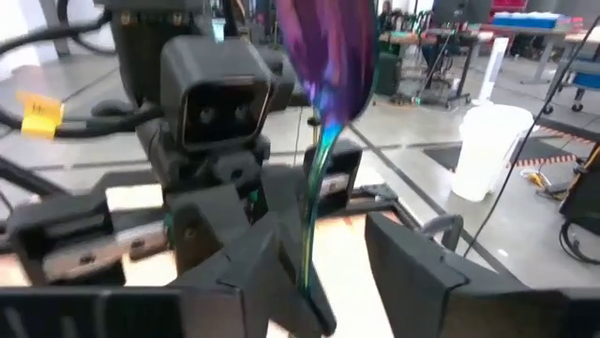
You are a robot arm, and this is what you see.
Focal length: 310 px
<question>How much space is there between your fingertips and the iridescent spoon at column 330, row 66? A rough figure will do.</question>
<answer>around 2in</answer>
